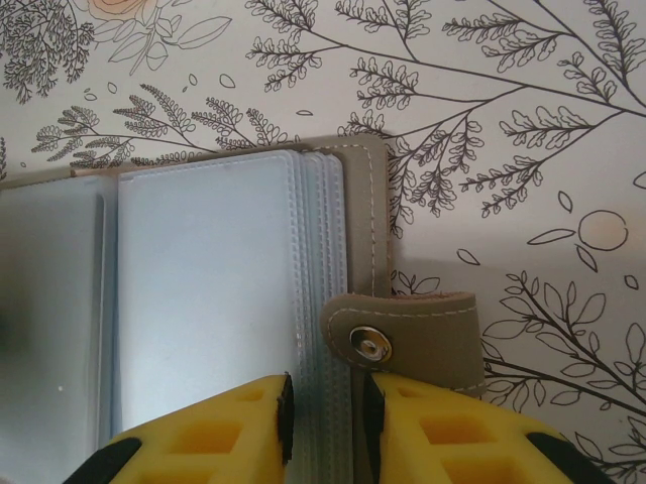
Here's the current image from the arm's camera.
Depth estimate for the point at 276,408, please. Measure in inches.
The depth is 2.8 inches.

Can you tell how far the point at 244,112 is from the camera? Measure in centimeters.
Roughly 11.7 centimeters from the viewpoint.

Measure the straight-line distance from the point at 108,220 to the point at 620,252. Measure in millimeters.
They're about 134 millimeters apart.

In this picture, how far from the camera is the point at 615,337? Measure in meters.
Roughly 0.080 meters from the viewpoint.

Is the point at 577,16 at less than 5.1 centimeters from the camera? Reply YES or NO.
NO.

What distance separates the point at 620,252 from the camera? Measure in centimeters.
The depth is 8.2 centimeters.

